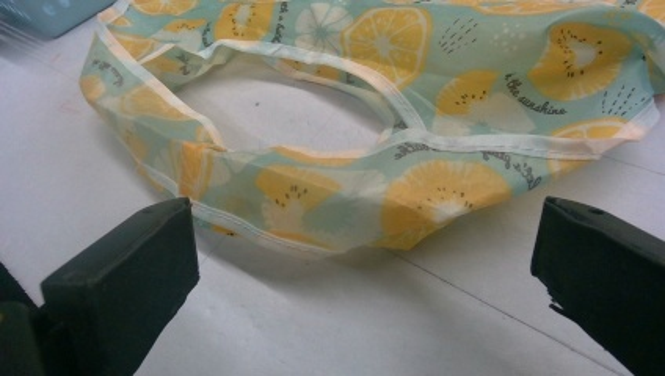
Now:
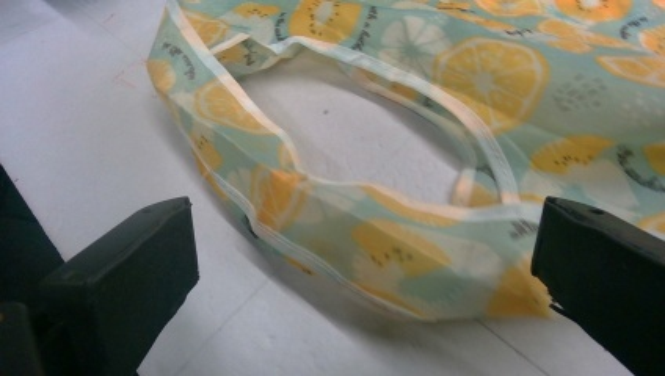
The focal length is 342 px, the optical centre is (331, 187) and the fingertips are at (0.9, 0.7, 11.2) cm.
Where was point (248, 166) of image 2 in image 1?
[165, 144]
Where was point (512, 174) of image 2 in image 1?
[422, 122]
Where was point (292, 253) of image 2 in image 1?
[213, 217]
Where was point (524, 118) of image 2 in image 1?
[421, 68]
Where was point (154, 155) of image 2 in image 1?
[98, 167]
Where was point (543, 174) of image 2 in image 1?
[449, 117]
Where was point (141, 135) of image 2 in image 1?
[86, 151]
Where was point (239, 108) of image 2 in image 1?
[163, 104]
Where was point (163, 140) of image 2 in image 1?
[106, 152]
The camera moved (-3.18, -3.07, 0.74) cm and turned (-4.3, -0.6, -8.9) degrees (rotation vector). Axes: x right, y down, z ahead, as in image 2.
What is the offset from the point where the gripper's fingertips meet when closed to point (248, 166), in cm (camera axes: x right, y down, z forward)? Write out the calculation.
Same point in image 1: (165, 144)
Lens distortion: small
Without the rotation = (165, 144) rotated by (4.3, 0.6, 8.9) degrees = (178, 93)
Shift in y = 93 − 166 = -73 px
Pixels from centre = 93 − 187 = -94 px
Depth = (focal length × move down − pixels from centre × move ahead) / shift = (342 × (-3.07) − (-94) × 0.74) / (-73) = (-1049.94 − (-69.56)) / (-73) = -980.38 / (-73) = 13.4 cm
Right of the camera = (x − centre x) × depth / focal length = (248 − 331) × 13.4 / 342 = -3.3 cm
Down from the camera = (y − centre y) × depth / focal length = (166 − 187) × 13.4 / 342 = -0.8 cm
Offset = (right, down, depth) − fingertips = (-3.3, -0.8, 13.4) − (0.9, 0.7, 11.2) = (-4.2, -1.5, 2.2) cm
Between the fingers? no
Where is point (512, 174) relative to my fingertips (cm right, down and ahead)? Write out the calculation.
Same point in image 1: (422, 122)
Lens distortion: small
Without the rotation = (422, 122) rotated by (4.3, 0.6, 8.9) degrees = (438, 110)
Shift in x = 438 − 512 = -74 px
Pixels from centre = 438 − 331 = 107 px
Depth = (focal length × move right − pixels from centre × move ahead) / shift = (342 × (-3.18) − 107 × 0.74) / (-74) = (-1087.56 − 79.18) / (-74) = -1166.74 / (-74) = 15.8 cm
Right of the camera = (x − centre x) × depth / focal length = (512 − 331) × 15.8 / 342 = 8.4 cm
Down from the camera = (y − centre y) × depth / focal length = (174 − 187) × 15.8 / 342 = -0.6 cm
Offset = (right, down, depth) − fingertips = (8.4, -0.6, 15.8) − (0.9, 0.7, 11.2) = (7.5, -1.3, 4.6) cm
Between the fingers? no
